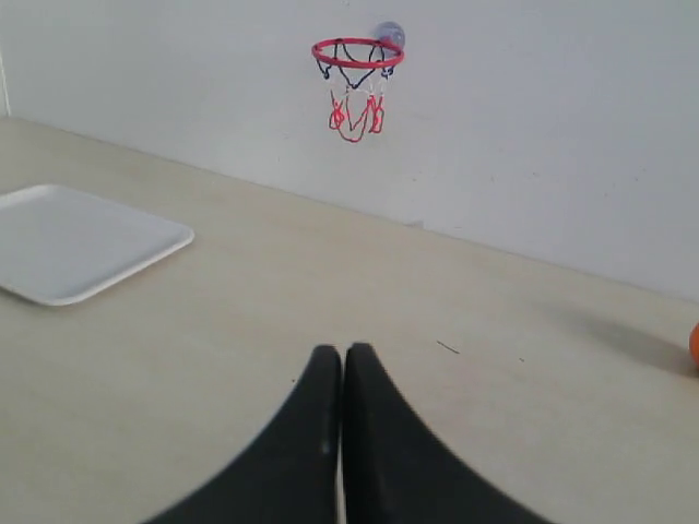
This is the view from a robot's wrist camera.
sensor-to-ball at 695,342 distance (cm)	49.4
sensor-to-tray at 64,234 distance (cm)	61.7
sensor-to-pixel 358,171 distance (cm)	74.3
